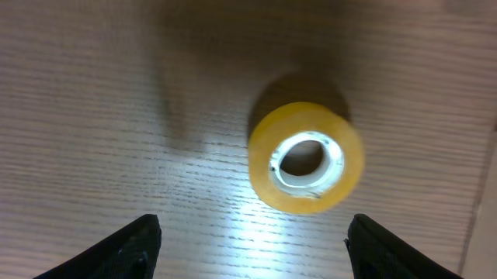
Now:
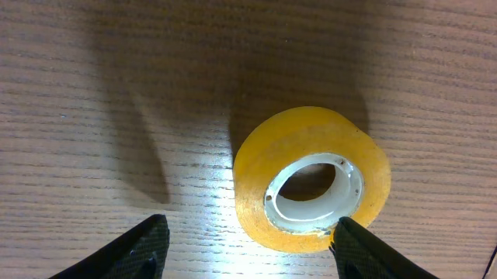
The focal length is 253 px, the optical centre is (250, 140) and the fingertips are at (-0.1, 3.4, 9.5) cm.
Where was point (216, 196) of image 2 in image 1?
[235, 170]
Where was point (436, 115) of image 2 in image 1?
[403, 112]
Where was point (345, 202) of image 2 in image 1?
[331, 173]
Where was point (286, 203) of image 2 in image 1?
[287, 175]
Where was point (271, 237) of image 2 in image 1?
[275, 199]
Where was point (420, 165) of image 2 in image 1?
[394, 152]
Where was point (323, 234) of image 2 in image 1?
[315, 198]
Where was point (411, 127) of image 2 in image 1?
[384, 121]
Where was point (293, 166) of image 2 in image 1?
[290, 140]
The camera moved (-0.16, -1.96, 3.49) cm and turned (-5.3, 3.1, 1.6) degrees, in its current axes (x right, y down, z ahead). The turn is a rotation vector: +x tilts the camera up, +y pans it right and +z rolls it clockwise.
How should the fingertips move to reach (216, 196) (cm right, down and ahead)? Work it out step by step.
Match in image 1: (235, 170)
Lens distortion: small
Without the rotation = (235, 170) rotated by (5.3, -3.1, -1.6) degrees = (222, 147)
Shift in y = 147 − 196 = -49 px
Pixels from centre = 147 − 140 = 7 px
Depth = (focal length × move down − pixels from centre × move ahead) / shift = (253 × (-1.96) − 7 × 3.49) / (-49) = (-495.88 − 24.43) / (-49) = -520.31 / (-49) = 10.6 cm
Right of the camera = (x − centre x) × depth / focal length = (216 − 250) × 10.6 / 253 = -1.4 cm
Down from the camera = (y − centre y) × depth / focal length = (196 − 140) × 10.6 / 253 = 2.3 cm
From the fingertips = (right, down, depth) − fingertips = (-1.4, 2.3, 10.6) − (-0.1, 3.4, 9.5) = (-1.3, -1.1, 1.1) cm
Would closing now pinch that exact spot? maybe
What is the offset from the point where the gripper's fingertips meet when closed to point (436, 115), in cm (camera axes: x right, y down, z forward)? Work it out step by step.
Match in image 1: (403, 112)
Lens distortion: small
Without the rotation = (403, 112) rotated by (5.3, -3.1, -1.6) degrees = (386, 85)
Shift in x = 386 − 436 = -50 px
Pixels from centre = 386 − 250 = 136 px
Depth = (focal length × move right − pixels from centre × move ahead) / shift = (253 × (-0.16) − 136 × 3.49) / (-50) = (-40.48 − 474.64) / (-50) = -515.12 / (-50) = 10.3 cm
Right of the camera = (x − centre x) × depth / focal length = (436 − 250) × 10.3 / 253 = 7.6 cm
Down from the camera = (y − centre y) × depth / focal length = (115 − 140) × 10.3 / 253 = -1.0 cm
From the fingertips = (right, down, depth) − fingertips = (7.6, -1.0, 10.3) − (-0.1, 3.4, 9.5) = (7.7, -4.4, 0.8) cm
Would closing now pinch that exact spot? no
